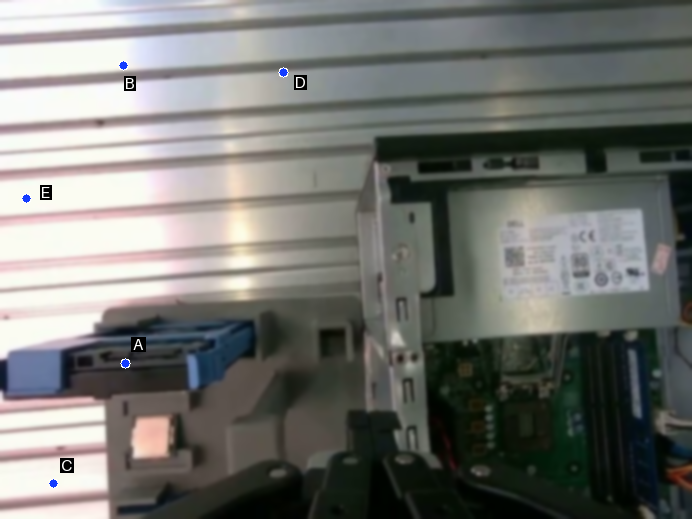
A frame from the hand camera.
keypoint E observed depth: 0.376 metres
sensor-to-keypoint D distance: 0.388 metres
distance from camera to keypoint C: 0.364 metres
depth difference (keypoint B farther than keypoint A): 0.166 metres
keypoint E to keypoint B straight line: 0.145 metres
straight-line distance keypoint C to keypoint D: 0.407 metres
